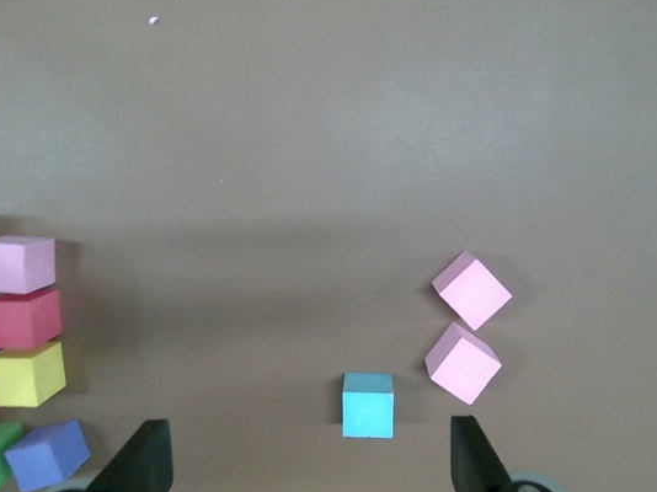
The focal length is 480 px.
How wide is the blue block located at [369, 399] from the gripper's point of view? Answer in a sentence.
The physical width of the blue block located at [369, 399] comes out to 6.1 centimetres.

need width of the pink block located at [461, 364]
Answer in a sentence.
The real width of the pink block located at [461, 364] is roughly 7.5 centimetres.

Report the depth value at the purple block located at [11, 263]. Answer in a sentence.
From where the picture was taken, the purple block located at [11, 263] is about 55.7 centimetres away.

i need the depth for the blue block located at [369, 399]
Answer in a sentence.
Along the camera's viewing axis, the blue block located at [369, 399] is 57.2 centimetres out.

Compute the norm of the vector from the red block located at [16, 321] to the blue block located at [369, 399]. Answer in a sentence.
The estimated distance from the blue block located at [369, 399] to the red block located at [16, 321] is 43.6 centimetres.

